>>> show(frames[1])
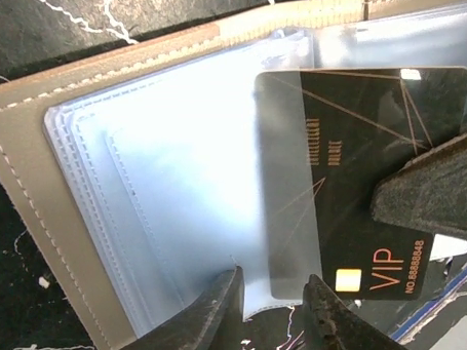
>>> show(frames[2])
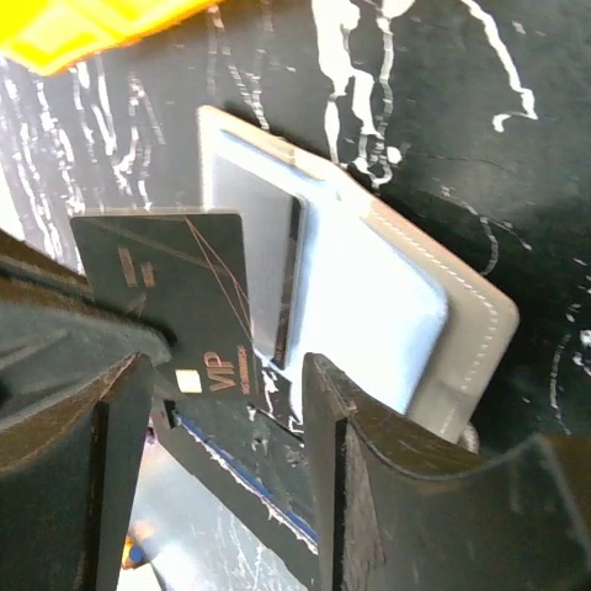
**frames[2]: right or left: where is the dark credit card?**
left

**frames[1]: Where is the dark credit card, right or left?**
right

